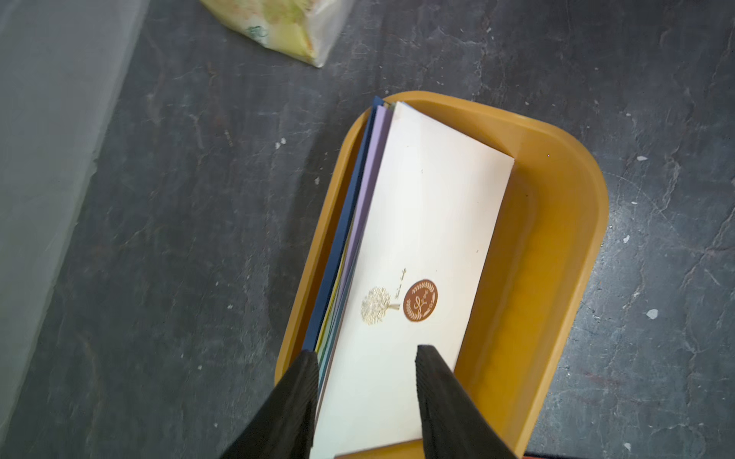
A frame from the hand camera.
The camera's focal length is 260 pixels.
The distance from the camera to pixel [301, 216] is 25.0 centimetres.
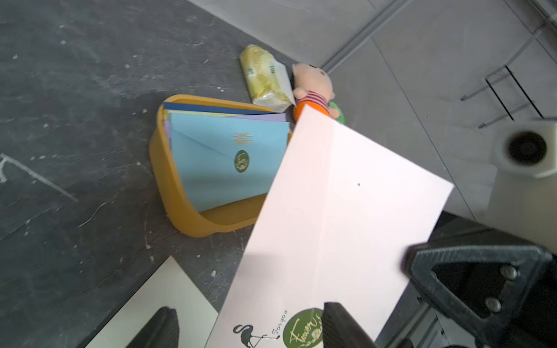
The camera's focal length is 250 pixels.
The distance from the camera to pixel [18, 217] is 18.5 centimetres.
